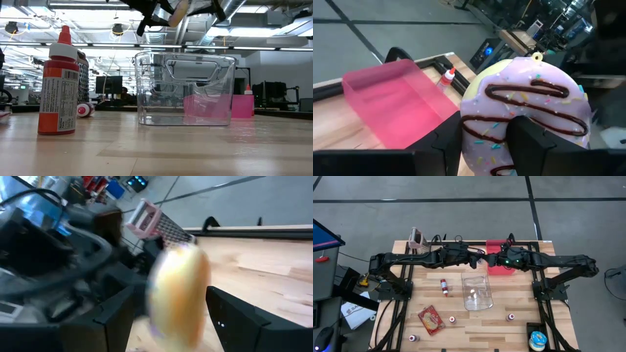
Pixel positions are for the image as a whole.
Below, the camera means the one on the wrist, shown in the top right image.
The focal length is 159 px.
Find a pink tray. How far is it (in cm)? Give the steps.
Position in the image: (396, 107)
Opposite edges: (365, 122), (423, 73)
Apparent size = sqrt((423 - 365)^2 + (122 - 73)^2) = 76 px
True size ≈ 19.3 cm
Distance = focal length * true size / apparent size = 159 * 19.3 / 76 = 40.4 cm
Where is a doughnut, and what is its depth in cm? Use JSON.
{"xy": [528, 110], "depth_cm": 8.8}
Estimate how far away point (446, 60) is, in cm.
66.4
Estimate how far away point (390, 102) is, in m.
0.414
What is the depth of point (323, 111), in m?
0.316
